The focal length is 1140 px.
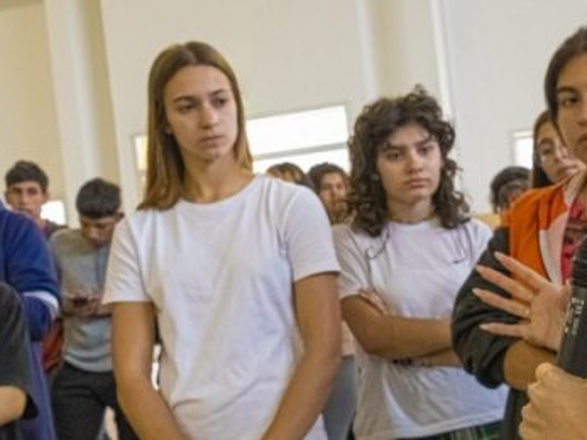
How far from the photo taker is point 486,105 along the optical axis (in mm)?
9049

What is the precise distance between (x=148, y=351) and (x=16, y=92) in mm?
8903

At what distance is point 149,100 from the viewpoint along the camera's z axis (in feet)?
8.10

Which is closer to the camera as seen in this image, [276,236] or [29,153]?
[276,236]

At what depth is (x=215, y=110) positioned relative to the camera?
2372 millimetres

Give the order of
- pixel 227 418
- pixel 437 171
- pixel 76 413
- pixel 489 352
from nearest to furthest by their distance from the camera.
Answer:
pixel 489 352 → pixel 227 418 → pixel 437 171 → pixel 76 413

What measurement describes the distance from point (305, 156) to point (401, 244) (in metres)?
6.72

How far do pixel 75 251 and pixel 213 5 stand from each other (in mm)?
5329

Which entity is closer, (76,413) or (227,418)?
(227,418)

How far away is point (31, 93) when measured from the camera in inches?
424

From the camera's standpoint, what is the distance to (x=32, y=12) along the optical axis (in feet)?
35.3

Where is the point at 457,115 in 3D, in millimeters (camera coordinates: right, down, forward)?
(1312, -836, 9074)

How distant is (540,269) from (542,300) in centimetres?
27

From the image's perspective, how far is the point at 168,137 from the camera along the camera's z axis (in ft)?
8.03

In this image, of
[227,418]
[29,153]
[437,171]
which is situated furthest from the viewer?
[29,153]

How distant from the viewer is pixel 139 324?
7.70ft

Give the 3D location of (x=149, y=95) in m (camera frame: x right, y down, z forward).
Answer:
(-0.30, -0.26, 2.47)

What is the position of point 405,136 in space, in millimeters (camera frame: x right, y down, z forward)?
(274, -206, 2799)

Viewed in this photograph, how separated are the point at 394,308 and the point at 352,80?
21.5ft

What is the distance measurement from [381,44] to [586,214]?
7321mm

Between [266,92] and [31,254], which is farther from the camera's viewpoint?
[266,92]

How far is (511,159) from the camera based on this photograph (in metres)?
9.01

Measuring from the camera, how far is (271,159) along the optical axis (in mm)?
9548
